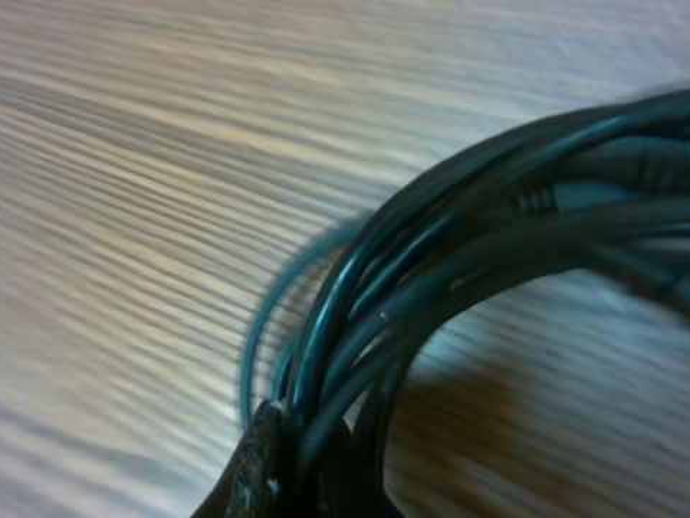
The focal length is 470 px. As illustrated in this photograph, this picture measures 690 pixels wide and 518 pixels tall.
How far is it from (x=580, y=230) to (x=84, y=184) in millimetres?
143

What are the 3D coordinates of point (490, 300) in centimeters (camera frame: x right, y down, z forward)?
(3.4, 1.0, 11.2)

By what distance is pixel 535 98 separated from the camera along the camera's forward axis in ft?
0.37

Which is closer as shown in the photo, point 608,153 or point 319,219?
point 608,153

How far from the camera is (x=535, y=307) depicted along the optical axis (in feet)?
0.36

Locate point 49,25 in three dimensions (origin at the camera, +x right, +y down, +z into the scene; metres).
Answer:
(-0.104, -0.083, 0.156)

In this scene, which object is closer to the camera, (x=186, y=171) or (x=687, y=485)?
(x=687, y=485)

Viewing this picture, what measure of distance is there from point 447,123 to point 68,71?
5.06 inches

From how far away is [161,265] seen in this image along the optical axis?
5.38 inches

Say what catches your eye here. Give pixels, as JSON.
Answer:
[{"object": "cables", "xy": [505, 246]}]

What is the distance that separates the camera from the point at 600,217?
10.0 cm

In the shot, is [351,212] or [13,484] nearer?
[351,212]

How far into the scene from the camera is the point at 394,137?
121 millimetres

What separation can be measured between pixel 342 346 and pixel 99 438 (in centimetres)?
9.1

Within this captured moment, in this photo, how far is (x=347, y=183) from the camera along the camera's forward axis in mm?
124

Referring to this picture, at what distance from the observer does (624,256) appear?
101 millimetres

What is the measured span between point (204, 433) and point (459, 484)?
69 millimetres

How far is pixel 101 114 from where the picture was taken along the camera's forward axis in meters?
0.15
